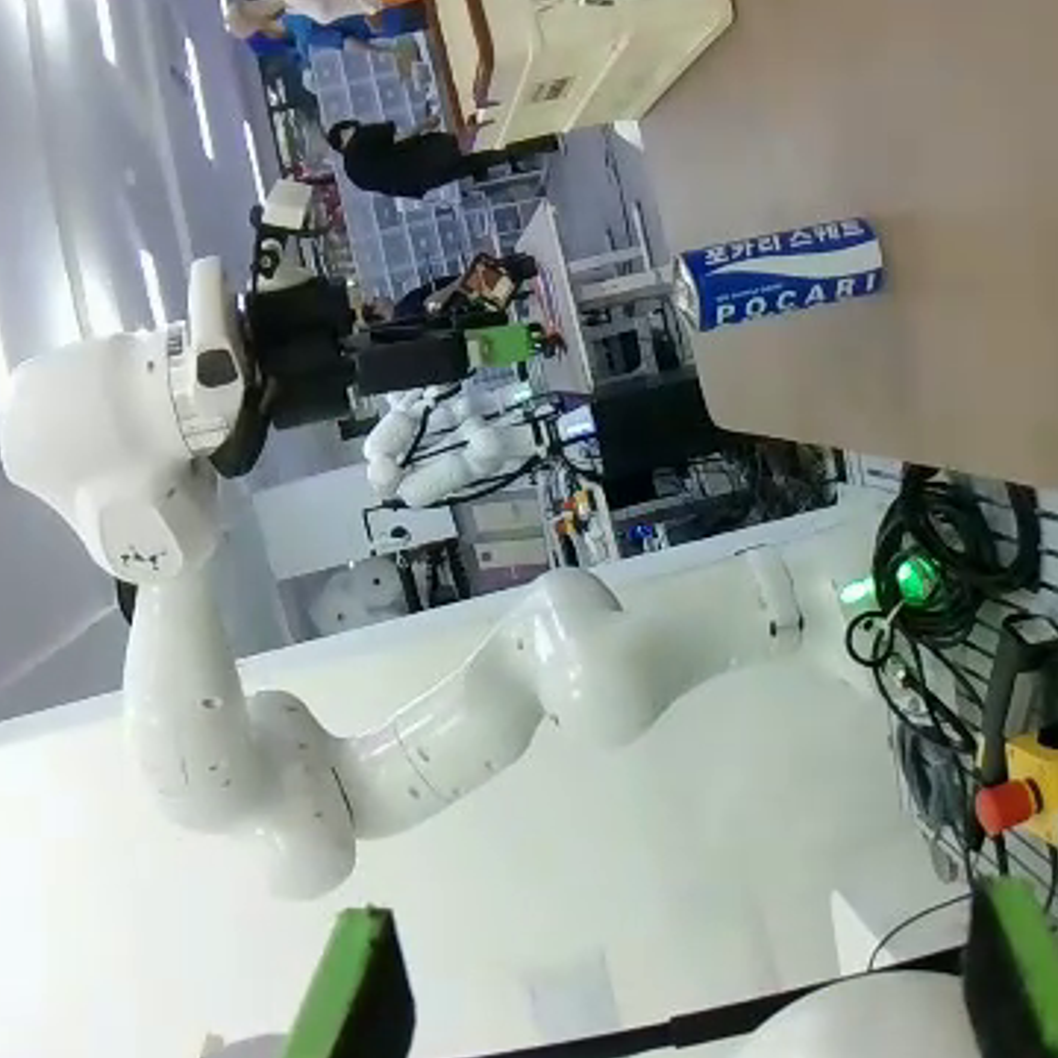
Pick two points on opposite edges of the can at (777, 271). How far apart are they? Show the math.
Real span ≈ 5.0 cm
Endpoints: (769, 233), (786, 310)
Apparent span = √((786 - 769)² + (310 - 233)²) = 79 px
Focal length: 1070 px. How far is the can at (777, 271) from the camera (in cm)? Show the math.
Depth = focal length · real span / apparent span = 1070 · 5.0 / 79 = 67.7 cm
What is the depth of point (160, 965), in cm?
207.9
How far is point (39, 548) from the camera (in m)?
2.995
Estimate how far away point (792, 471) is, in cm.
352.6
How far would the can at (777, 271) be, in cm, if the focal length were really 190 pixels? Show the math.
Depth = focal length · real span / apparent span = 190 · 5.0 / 79 = 12.0 cm
